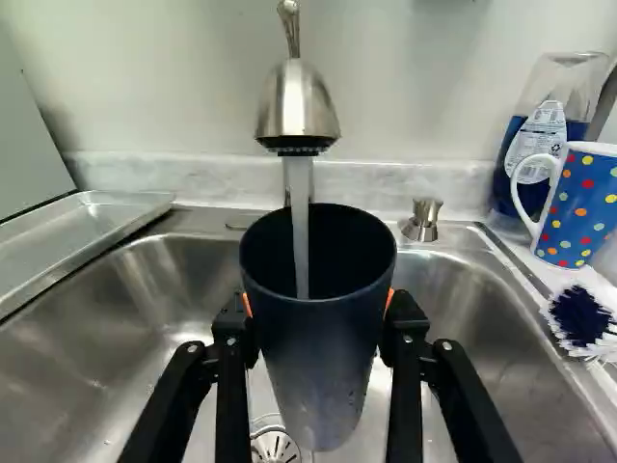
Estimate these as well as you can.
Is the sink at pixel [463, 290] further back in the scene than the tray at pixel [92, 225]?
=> no
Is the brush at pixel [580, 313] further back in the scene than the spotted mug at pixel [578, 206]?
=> no
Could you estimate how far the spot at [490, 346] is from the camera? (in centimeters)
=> Estimated at 27.1 centimeters.
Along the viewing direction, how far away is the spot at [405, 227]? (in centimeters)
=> The spot at [405, 227] sits about 38.2 centimeters away.
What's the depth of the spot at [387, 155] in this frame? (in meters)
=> Estimated at 0.415 meters.
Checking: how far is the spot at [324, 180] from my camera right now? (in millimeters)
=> Looks like 429 millimeters.
